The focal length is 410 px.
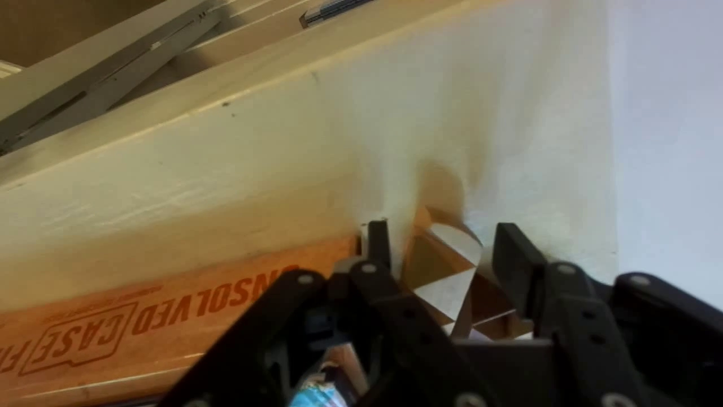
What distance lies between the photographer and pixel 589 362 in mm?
80

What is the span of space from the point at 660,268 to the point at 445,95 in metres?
0.140

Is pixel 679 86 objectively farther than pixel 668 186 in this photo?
No

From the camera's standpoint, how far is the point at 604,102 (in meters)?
0.148

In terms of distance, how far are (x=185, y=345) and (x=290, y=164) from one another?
0.081 m

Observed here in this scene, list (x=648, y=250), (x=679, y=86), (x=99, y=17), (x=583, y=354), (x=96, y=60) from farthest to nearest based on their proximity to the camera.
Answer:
(x=99, y=17)
(x=96, y=60)
(x=648, y=250)
(x=679, y=86)
(x=583, y=354)

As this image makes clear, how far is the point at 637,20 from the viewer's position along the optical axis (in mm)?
132

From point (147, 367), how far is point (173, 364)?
0.038 feet

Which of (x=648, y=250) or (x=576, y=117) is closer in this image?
(x=576, y=117)

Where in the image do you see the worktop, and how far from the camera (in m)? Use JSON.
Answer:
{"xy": [225, 153], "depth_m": 0.162}

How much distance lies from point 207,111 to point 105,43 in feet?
2.082

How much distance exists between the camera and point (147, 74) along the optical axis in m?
0.705

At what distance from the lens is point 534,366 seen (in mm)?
89

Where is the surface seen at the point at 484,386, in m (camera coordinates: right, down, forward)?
(0.021, 0.032, 0.073)

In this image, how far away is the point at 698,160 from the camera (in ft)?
0.532

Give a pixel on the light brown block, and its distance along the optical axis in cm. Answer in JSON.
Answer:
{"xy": [438, 262], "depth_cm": 16.9}

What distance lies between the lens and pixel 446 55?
0.139 meters

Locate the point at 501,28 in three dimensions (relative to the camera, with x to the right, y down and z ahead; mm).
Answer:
(44, -57, 134)

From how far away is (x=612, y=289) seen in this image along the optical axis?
0.121 meters

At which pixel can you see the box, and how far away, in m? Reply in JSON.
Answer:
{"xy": [187, 319], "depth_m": 0.170}
